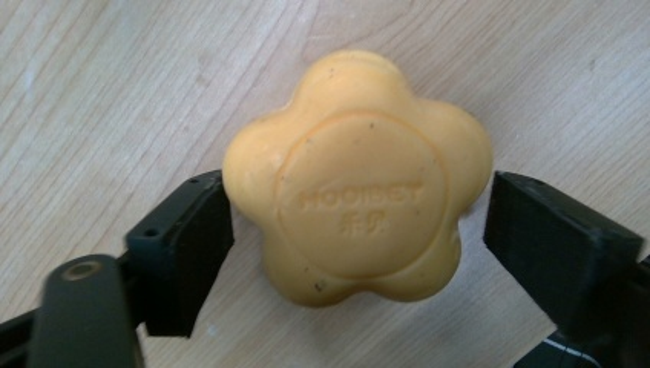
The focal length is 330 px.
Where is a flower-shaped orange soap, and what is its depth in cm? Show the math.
Location: (357, 170)
Edge pixels: (254, 123), (459, 260)
Size in the image = √((459 − 254)² + (260 − 123)²) = 247 px
Real size ≈ 5.3 cm
Distance = focal length × real size / size in the image = 330 × 5.3 / 247 = 7.1 cm
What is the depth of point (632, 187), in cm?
10.9
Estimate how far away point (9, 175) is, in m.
0.108
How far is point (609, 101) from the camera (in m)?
0.102
